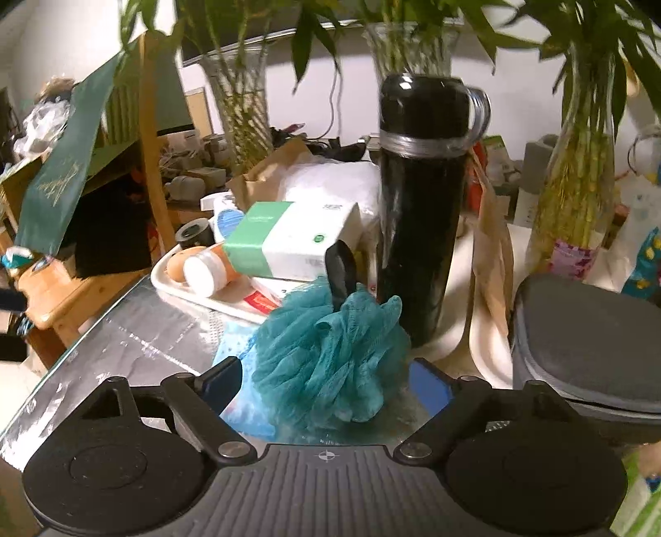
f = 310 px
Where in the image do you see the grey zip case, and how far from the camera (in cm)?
(x=590, y=343), 17 centimeters
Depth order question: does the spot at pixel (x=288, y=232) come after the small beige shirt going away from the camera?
Not in this picture
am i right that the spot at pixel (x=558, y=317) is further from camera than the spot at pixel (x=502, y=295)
Nope
